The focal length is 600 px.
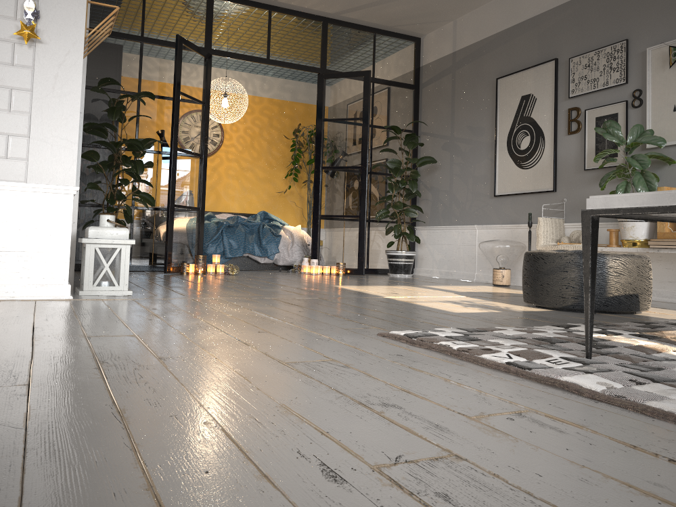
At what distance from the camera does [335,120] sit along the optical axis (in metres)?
6.77

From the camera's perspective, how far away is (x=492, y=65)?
6.22 m

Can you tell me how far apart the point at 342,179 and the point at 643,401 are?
18.3 ft

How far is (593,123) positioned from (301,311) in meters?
3.41

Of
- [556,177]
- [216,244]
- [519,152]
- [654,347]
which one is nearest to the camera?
[654,347]

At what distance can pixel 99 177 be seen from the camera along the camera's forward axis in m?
5.83

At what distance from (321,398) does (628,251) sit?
12.4ft

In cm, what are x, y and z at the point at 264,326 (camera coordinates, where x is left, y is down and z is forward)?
(29, 29, 242)

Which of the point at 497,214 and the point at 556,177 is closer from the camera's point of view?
the point at 556,177

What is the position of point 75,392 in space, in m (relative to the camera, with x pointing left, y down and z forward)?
(0.56, 0.30, 1.30)

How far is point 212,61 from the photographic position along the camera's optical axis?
8.63m

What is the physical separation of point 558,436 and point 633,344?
1.16 m

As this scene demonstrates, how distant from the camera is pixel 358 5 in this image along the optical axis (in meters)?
6.48

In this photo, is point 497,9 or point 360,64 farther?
point 360,64

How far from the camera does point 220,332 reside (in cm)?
223

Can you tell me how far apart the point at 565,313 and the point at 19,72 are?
3.18 m

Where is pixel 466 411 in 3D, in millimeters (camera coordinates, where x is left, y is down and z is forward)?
(-265, 325, 1261)

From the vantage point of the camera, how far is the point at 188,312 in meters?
2.81

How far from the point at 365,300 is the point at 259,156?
6063 millimetres

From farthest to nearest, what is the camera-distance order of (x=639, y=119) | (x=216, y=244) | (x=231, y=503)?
(x=216, y=244), (x=639, y=119), (x=231, y=503)

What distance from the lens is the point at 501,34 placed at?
6.09 meters

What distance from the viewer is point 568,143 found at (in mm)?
5306

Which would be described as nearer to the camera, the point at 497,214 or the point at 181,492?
the point at 181,492
